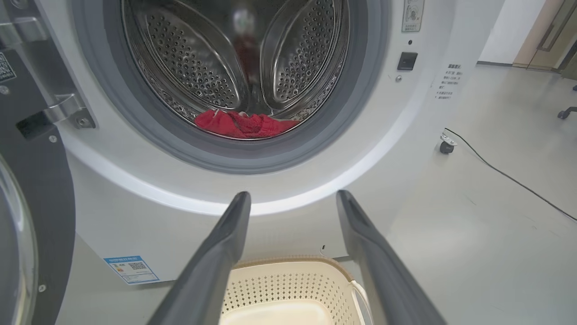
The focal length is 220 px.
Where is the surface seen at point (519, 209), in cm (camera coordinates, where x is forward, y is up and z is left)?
(69.8, -16.8, -77.3)

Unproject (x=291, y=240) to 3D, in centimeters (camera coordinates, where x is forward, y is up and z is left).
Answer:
(42.5, -15.8, -0.4)

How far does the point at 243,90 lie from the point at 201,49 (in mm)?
139

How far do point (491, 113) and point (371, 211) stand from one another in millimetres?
1433

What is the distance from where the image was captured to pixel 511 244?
0.591 m

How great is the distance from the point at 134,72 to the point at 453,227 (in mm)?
823

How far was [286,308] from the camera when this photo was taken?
1.408 ft

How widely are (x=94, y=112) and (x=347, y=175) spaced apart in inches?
13.26

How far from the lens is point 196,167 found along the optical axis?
0.992 ft

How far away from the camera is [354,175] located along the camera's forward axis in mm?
343

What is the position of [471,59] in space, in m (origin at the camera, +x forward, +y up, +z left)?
(0.249, 0.119, -0.215)

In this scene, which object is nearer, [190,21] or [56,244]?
[56,244]

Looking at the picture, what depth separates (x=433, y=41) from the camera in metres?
0.239

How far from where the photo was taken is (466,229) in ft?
2.054

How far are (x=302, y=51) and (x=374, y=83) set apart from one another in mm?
282

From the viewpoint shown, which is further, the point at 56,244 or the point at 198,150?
the point at 198,150

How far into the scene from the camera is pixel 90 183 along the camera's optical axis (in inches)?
10.34

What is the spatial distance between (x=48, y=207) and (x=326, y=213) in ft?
1.163

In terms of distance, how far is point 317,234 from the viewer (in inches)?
16.86

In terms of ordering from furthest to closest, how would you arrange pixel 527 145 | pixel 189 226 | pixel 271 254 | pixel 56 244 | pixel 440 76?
1. pixel 527 145
2. pixel 271 254
3. pixel 189 226
4. pixel 440 76
5. pixel 56 244

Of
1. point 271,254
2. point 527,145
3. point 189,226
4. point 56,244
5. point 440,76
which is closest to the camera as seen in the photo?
point 56,244

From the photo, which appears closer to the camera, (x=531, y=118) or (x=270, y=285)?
(x=270, y=285)

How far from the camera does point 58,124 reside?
0.220 m
